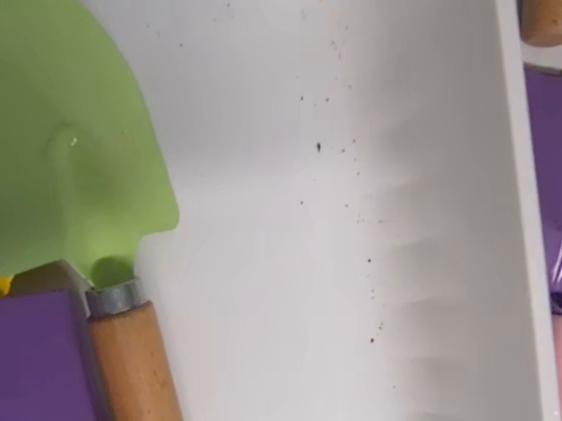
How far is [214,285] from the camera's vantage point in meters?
0.220

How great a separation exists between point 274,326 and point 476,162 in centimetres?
9.2

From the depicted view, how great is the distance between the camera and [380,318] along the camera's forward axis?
23.7cm

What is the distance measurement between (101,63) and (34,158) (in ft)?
0.137

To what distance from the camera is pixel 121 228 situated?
0.629 ft

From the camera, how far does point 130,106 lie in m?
0.210

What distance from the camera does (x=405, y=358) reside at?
234 mm

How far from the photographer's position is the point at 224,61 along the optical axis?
0.230 meters

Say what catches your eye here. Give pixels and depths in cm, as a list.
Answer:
- white storage box [323,238]: 23.4 cm

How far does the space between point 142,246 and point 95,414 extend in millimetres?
59

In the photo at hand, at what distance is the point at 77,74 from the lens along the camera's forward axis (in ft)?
0.650

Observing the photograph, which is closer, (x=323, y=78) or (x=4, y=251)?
(x=4, y=251)

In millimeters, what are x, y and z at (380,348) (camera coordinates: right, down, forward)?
(41, 54, 236)

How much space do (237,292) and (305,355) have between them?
0.036 m

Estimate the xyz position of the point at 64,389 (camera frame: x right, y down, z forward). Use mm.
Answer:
(-67, 53, 177)

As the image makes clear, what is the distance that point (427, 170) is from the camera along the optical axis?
0.724ft

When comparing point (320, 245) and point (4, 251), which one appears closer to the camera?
point (4, 251)

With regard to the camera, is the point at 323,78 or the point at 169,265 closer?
the point at 169,265
